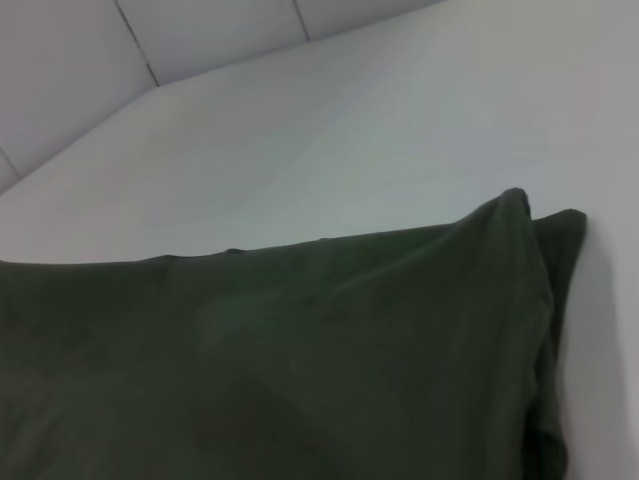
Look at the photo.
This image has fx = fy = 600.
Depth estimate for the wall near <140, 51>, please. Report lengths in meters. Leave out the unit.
1.275
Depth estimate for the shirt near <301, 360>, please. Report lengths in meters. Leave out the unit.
0.324
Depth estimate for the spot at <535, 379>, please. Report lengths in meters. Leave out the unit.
0.261
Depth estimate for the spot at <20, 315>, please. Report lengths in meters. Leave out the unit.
0.513
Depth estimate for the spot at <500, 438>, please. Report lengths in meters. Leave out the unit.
0.241
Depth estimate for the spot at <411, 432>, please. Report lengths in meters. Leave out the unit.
0.259
